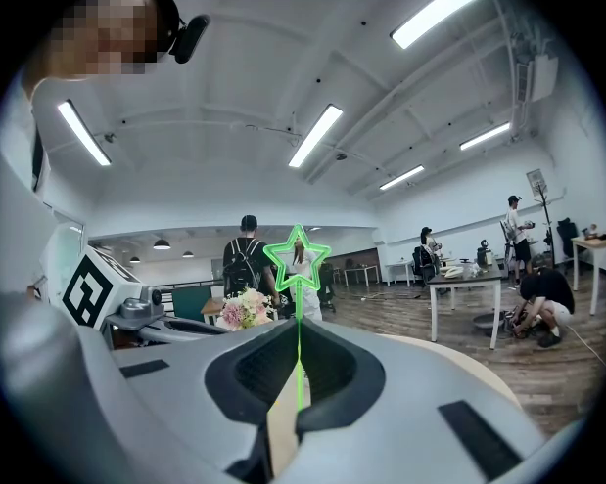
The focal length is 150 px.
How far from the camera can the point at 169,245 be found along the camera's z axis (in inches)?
129.82

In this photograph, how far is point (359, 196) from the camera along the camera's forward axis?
472.0 centimetres

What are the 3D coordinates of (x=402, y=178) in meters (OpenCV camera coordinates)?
(2.303, -1.484, 2.889)

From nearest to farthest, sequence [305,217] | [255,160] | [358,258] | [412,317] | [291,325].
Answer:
[291,325] < [412,317] < [255,160] < [305,217] < [358,258]

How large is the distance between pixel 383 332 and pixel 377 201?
453.3cm

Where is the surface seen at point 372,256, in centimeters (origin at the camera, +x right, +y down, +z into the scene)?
(257.5, 53.7, 514.5)

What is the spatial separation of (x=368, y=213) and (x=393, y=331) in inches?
155.79

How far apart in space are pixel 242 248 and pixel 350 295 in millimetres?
3764

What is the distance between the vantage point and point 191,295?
202.0 centimetres

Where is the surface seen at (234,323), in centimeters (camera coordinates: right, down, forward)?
(-18.3, 21.6, 34.1)

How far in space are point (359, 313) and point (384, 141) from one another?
363.5 centimetres

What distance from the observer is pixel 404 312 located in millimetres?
2200

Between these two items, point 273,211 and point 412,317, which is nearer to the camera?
point 412,317

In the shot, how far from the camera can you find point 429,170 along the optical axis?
124.07 inches

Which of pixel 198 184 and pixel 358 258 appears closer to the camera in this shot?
pixel 198 184

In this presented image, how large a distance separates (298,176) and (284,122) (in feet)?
5.050

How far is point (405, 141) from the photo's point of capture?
2.490 meters

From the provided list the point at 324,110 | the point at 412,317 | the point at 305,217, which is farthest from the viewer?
the point at 305,217

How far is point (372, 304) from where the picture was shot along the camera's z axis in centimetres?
302.8

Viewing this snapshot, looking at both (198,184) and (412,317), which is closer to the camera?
(412,317)

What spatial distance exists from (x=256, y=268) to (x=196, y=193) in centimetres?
231.4

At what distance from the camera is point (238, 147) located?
242.9 centimetres

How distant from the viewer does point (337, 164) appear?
10.845ft
